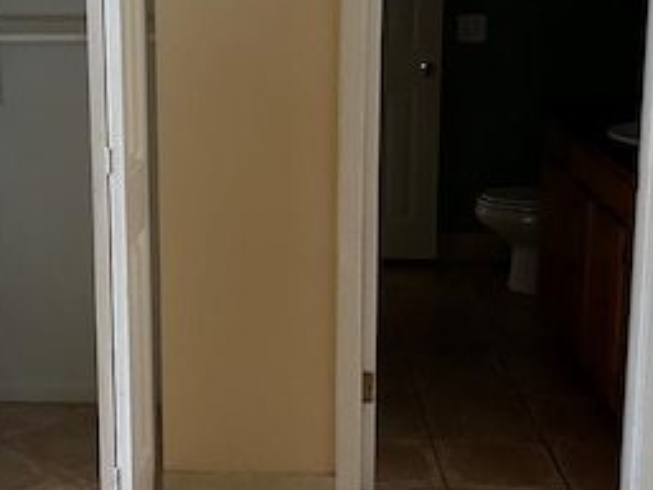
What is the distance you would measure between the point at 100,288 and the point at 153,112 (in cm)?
47

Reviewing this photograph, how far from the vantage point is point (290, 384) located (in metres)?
2.92

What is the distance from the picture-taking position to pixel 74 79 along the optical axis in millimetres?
3385

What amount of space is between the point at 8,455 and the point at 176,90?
1.30 meters

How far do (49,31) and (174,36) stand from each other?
0.76 metres

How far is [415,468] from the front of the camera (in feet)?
10.9

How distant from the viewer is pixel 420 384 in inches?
155

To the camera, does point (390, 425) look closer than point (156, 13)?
No

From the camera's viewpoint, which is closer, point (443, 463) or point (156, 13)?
point (156, 13)

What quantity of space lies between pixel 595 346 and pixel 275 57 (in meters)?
1.58

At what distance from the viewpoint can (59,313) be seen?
141 inches

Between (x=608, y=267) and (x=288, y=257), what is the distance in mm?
1160

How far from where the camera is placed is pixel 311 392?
2926 millimetres

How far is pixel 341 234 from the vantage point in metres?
2.80

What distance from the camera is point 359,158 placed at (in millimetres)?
2751

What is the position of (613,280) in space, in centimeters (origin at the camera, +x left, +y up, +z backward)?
(-84, -10, -345)

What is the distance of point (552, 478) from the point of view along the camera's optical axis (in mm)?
3309

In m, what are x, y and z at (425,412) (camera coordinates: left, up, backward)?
(-0.31, -0.53, -3.71)

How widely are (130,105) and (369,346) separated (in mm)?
907

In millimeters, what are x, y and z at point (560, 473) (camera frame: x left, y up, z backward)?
(-648, -638, -3342)
